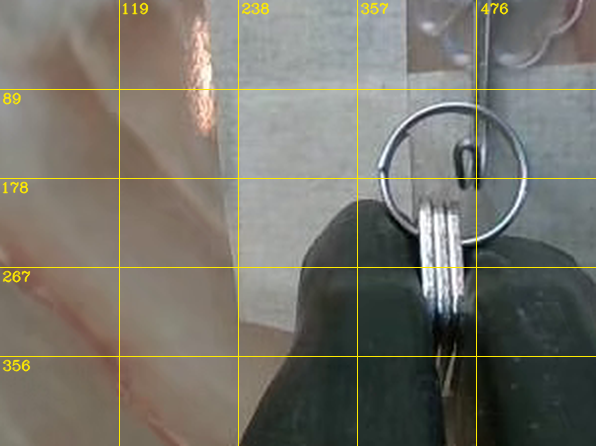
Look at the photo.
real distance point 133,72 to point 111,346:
0.052 meters
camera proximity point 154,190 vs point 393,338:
point 393,338
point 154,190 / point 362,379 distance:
0.074 meters
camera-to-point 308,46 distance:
0.108 meters
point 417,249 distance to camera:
0.105 meters
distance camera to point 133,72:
0.127 meters
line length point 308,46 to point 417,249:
0.031 meters
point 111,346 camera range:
0.150 meters
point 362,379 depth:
0.067 meters
